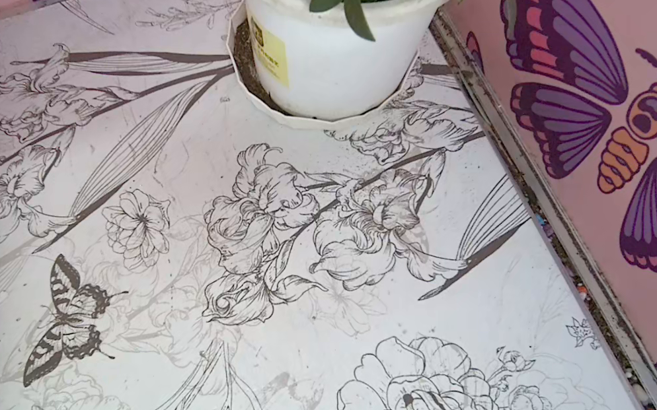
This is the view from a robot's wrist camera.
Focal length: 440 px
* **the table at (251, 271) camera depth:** 33.7cm
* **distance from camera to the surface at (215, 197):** 35.5cm
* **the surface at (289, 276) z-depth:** 33.9cm
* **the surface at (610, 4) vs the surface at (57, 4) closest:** the surface at (610, 4)
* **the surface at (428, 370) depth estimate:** 32.6cm
